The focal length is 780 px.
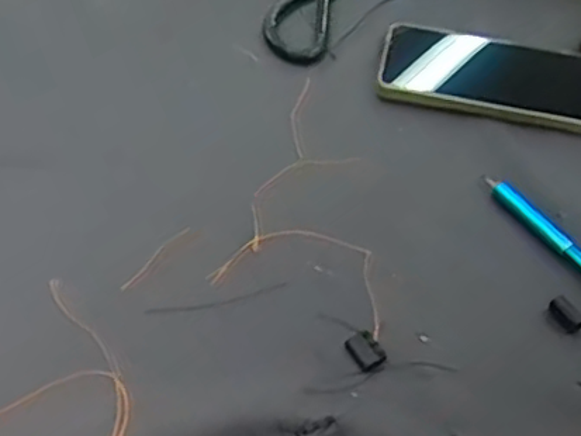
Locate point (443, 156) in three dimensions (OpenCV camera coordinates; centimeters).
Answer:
(10.2, -4.1, 52.3)

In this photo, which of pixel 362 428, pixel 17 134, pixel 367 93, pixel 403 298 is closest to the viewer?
pixel 362 428

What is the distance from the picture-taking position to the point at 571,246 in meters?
0.46

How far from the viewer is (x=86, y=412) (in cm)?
39.5

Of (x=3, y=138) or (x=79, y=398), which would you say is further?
(x=3, y=138)

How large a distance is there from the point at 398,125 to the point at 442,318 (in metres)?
0.15

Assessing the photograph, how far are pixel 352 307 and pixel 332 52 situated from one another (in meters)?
0.23

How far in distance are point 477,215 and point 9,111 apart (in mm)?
367

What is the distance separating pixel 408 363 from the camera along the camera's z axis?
416 millimetres

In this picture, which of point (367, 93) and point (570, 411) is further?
point (367, 93)

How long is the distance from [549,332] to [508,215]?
0.270 feet

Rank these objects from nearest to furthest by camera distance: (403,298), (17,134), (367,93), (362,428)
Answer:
1. (362,428)
2. (403,298)
3. (367,93)
4. (17,134)

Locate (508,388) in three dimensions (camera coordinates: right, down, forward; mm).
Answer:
(113, 89, 408)

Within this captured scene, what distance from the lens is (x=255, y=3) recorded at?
61.3 cm

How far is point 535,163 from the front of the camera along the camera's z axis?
21.33 inches

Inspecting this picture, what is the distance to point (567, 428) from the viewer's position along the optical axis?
39.4 cm

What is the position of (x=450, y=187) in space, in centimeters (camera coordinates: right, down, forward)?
(10.3, -2.0, 50.6)

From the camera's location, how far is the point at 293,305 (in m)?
0.45

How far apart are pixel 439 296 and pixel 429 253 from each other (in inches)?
1.26

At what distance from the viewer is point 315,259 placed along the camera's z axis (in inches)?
18.04

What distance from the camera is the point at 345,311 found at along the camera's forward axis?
43.7 centimetres

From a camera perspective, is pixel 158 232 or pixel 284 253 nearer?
pixel 284 253
